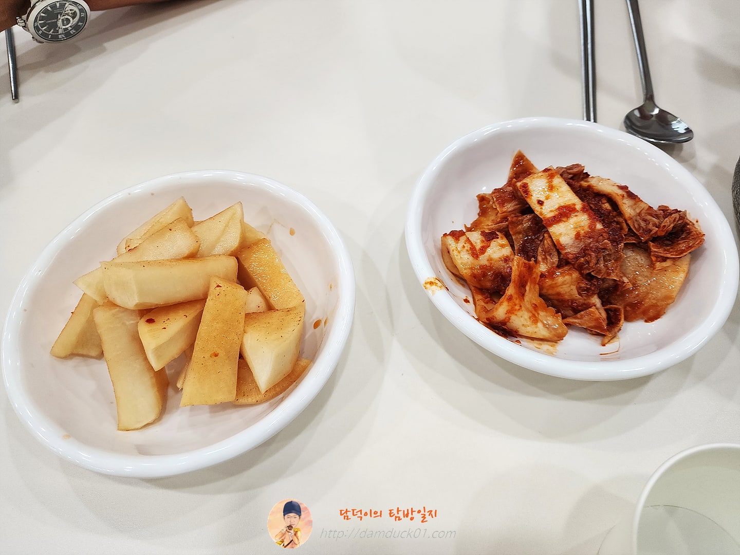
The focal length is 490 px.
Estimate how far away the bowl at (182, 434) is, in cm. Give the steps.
Edges: (4, 325), (350, 323)
True size: about 17.1 cm
Size in pixels = sqrt((350 - 4)^2 + (325 - 323)^2) = 346 px
Distance = focal length * true size / size in pixels = 490 * 17.1 / 346 = 24.2 cm
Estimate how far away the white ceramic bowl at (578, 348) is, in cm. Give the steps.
Edges: (406, 244), (736, 246)
True size: about 17.3 cm
Size in pixels = sqrt((736 - 406)^2 + (246 - 244)^2) = 330 px
Distance = focal length * true size / size in pixels = 490 * 17.3 / 330 = 25.7 cm
